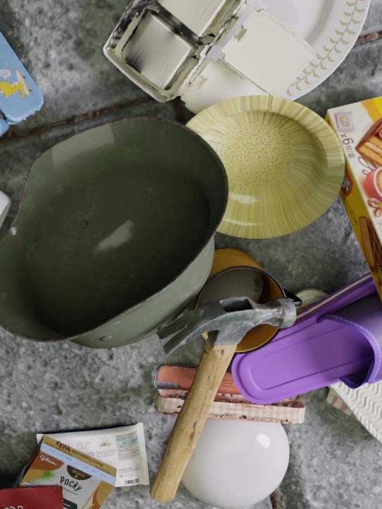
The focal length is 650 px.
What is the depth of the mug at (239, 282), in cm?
74.2
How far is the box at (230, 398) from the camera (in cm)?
79.3
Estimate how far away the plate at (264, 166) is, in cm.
71.3
